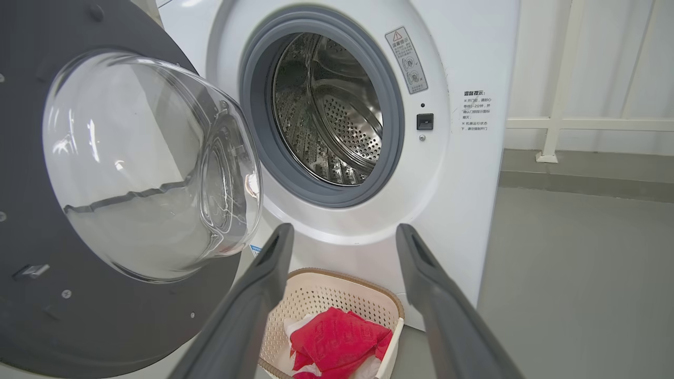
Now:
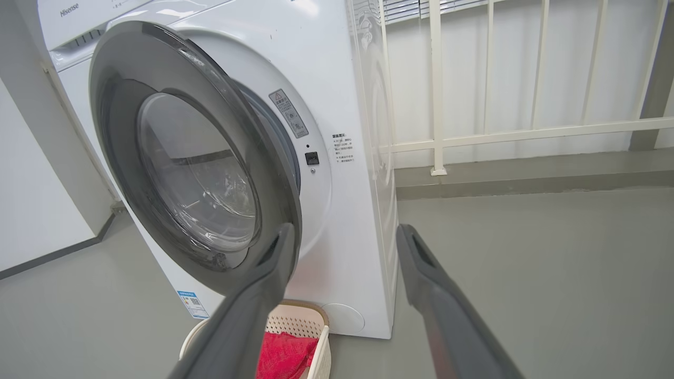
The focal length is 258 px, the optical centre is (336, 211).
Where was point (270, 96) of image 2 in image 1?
[387, 36]
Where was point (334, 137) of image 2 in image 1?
[466, 94]
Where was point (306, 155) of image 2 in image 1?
[418, 117]
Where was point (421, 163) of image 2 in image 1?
[523, 146]
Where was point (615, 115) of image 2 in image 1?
out of view
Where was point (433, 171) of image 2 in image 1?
[539, 157]
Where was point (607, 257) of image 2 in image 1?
out of view
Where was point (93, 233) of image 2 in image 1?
[182, 177]
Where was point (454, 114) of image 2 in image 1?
[582, 88]
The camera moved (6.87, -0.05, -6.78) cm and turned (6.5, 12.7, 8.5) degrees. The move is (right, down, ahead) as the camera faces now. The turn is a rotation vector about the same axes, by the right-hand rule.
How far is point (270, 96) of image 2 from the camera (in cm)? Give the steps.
Match in image 1: (387, 36)
Lens distortion: small
Without the rotation = (387, 36) rotated by (-6.5, -12.7, -8.5) degrees = (306, 76)
Shift in x = 306 − 270 = 36 px
Pixels from centre = 306 − 336 = -30 px
Depth = (focal length × move right − pixels from centre × move ahead) / shift = (258 × 6.87 − (-30) × (-6.78)) / 36 = (1772.46 − 203.4) / 36 = 1569.06 / 36 = 43.6 cm
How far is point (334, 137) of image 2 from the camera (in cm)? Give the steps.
Match in image 1: (466, 94)
Lens distortion: small
Without the rotation = (466, 94) rotated by (-6.5, -12.7, -8.5) degrees = (383, 123)
Shift in x = 383 − 334 = 49 px
Pixels from centre = 383 − 336 = 47 px
Depth = (focal length × move right − pixels from centre × move ahead) / shift = (258 × 6.87 − 47 × (-6.78)) / 49 = (1772.46 − (-318.66)) / 49 = 2091.12 / 49 = 42.7 cm
